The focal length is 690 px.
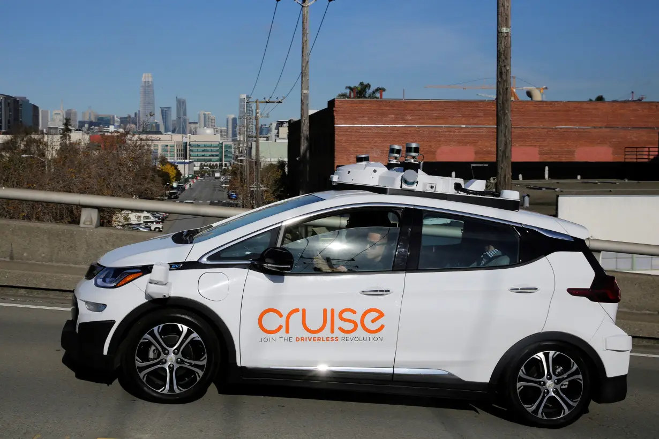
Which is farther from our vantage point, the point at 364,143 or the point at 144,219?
the point at 364,143

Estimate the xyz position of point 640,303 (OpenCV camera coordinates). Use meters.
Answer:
(3.85, 1.04, 8.55)

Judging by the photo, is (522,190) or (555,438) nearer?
(555,438)

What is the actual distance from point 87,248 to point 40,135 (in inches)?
1490

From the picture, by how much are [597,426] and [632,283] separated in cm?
365

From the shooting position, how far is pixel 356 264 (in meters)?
5.21

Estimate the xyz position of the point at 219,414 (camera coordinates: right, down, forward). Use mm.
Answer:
(-810, 1443, 5098)

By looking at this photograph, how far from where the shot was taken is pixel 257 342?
5098 mm

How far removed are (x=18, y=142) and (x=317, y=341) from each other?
52.7 meters

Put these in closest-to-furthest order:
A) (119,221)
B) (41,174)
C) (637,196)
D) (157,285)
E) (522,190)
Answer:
(157,285)
(119,221)
(41,174)
(637,196)
(522,190)

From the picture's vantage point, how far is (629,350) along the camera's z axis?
5344 millimetres

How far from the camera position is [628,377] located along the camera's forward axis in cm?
678

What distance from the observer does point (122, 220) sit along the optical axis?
49.5ft

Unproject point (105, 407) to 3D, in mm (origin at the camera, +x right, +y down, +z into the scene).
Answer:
(-1658, 1396, 5113)

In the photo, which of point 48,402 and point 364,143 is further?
point 364,143

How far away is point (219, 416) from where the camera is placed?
200 inches

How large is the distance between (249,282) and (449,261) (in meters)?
1.51

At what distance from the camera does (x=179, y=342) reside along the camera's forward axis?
5.08 meters

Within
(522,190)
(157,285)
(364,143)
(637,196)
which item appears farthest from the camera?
(364,143)

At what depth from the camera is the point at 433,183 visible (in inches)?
228

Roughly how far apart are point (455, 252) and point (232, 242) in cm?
169

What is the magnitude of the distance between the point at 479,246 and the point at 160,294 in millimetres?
2417

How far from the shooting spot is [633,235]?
22.5 m
